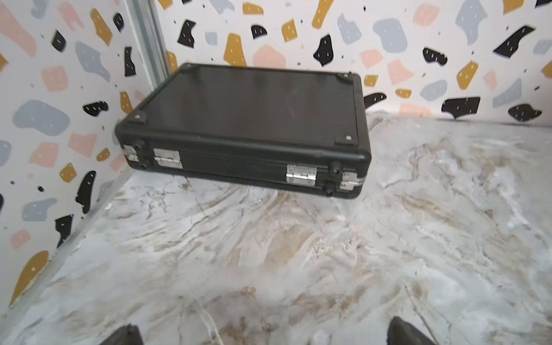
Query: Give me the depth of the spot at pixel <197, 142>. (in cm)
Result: 28.4 centimeters
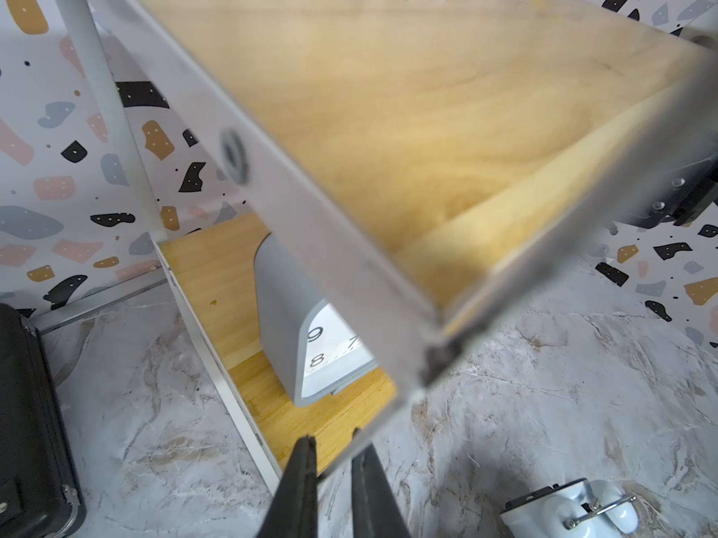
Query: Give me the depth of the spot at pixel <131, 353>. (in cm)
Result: 31.7 centimeters
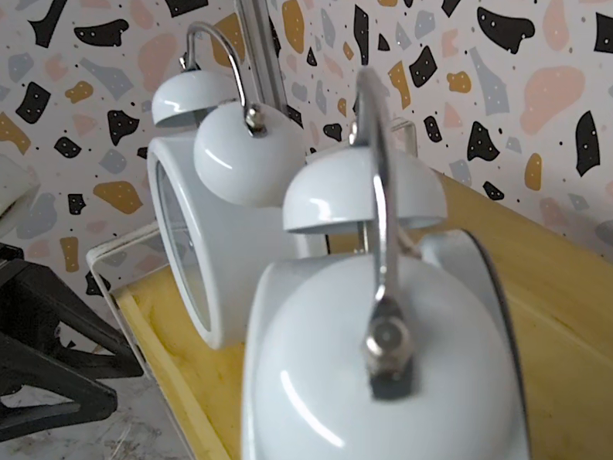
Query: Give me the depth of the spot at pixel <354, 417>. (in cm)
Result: 6.7 centimeters
